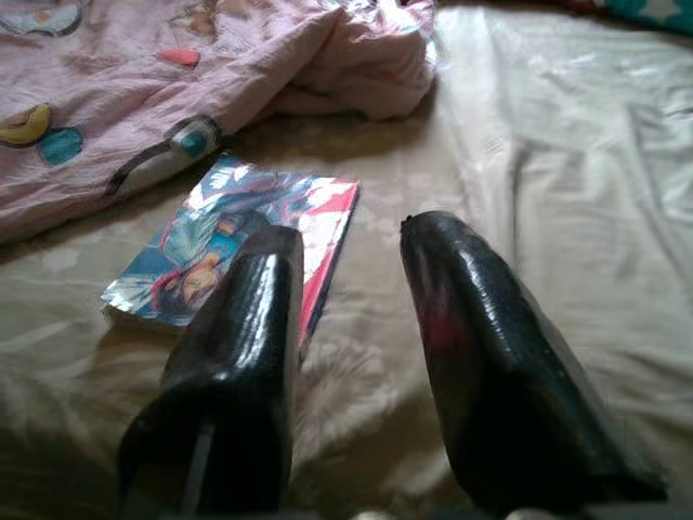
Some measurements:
From this vantage point, how far off is the spot at (534, 276)? [cm] Digits only.
=> 35.1
What's the camera's distance to the spot at (305, 381)? [cm] Digits only.
=> 28.8
Work out how far the spot at (120, 125) is from the camera's viewpoint. [cm] Digits only.
=> 45.1
Work out how far the spot at (300, 475) is from the camera's viewpoint. [cm] Digits only.
=> 27.4
What's farther from the viewpoint: the spot at (347, 211) or the spot at (245, 41)?
=> spot at (245, 41)
What depth does the camera see the spot at (272, 306) at? [cm] Digits only.
=> 6.5
